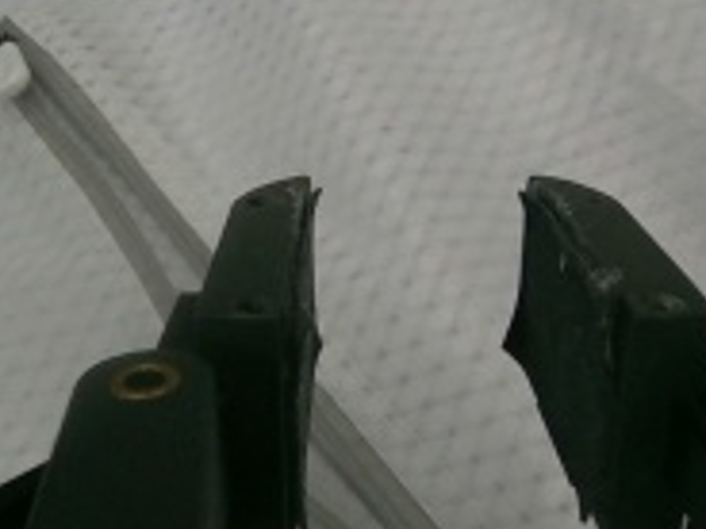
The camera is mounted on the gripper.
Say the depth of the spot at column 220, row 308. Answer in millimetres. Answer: 78
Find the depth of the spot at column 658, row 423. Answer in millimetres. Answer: 77
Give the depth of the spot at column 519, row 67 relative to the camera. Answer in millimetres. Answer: 199
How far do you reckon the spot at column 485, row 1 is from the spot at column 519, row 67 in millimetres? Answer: 22
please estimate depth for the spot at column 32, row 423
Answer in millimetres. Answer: 193
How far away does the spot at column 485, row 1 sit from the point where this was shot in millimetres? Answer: 209
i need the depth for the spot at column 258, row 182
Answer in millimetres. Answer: 203
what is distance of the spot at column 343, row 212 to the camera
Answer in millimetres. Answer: 193
